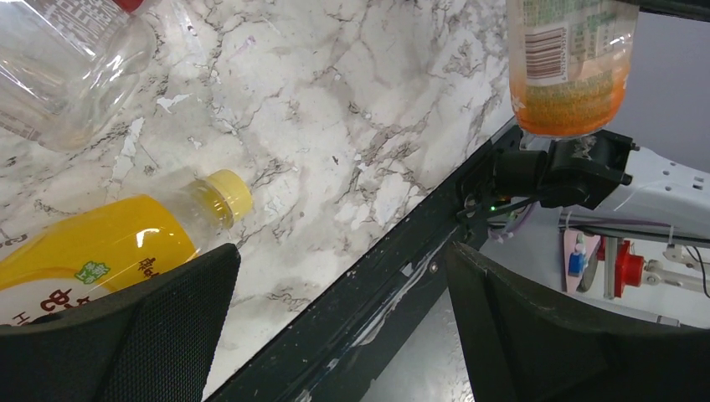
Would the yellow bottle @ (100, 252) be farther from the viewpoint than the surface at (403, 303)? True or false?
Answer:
false
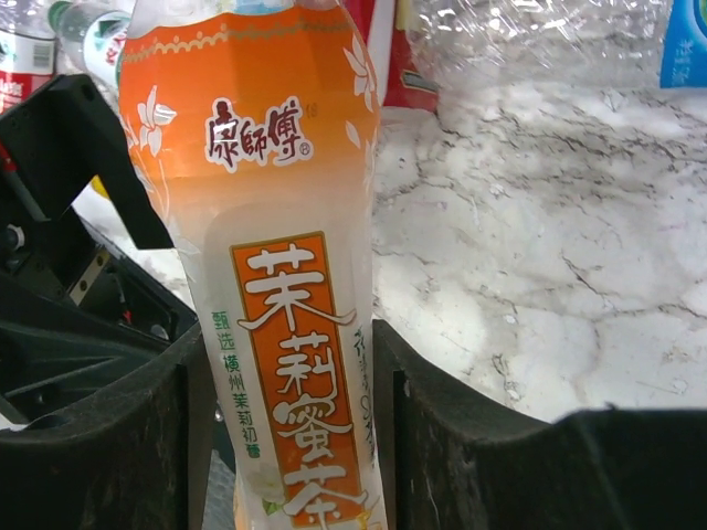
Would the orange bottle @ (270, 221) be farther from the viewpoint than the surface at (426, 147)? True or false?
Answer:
false
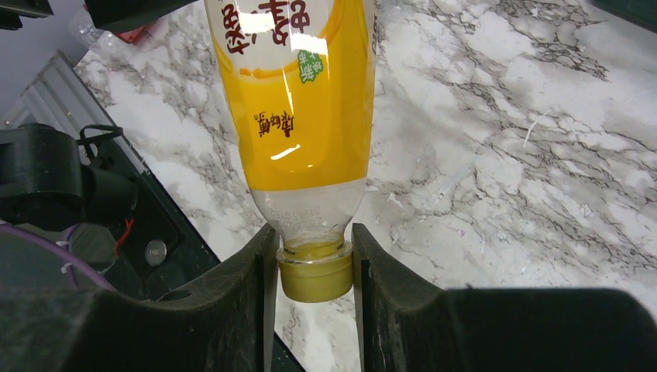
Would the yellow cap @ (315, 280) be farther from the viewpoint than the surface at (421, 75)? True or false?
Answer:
false
